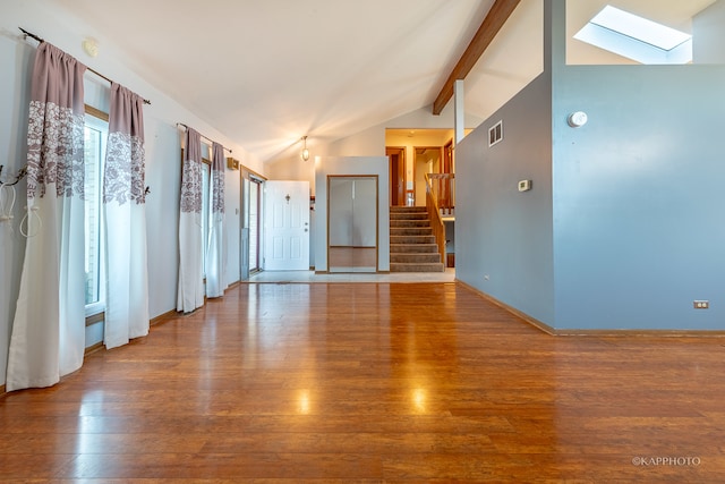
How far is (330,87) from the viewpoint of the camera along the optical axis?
5.31 meters

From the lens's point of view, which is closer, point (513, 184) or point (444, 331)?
point (444, 331)

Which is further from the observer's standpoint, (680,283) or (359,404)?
(680,283)

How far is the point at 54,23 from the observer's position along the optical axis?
2.33 meters

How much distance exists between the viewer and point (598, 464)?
1412mm

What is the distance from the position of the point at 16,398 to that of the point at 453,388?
8.83 ft

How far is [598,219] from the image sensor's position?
317 centimetres

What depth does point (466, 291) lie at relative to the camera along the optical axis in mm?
5418

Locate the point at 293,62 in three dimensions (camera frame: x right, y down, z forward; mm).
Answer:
(-869, -2270, 4125)

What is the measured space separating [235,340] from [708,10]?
6.55 m

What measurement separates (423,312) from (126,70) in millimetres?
4016

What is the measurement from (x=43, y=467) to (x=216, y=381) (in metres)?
0.91

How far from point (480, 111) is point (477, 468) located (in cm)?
923

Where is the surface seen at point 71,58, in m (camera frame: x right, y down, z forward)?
(-2.09, -1.32, 2.34)

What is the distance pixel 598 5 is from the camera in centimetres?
426

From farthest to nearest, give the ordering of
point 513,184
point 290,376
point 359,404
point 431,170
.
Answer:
point 431,170, point 513,184, point 290,376, point 359,404

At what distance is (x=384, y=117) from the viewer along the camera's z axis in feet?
28.3

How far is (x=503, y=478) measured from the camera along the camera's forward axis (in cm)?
133

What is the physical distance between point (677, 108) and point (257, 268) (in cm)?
739

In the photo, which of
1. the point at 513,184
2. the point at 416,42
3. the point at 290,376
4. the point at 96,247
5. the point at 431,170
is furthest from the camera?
the point at 431,170

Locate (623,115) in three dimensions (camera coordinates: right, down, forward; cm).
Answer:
(253, -123, 315)

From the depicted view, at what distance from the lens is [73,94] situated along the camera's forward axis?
2.35 m
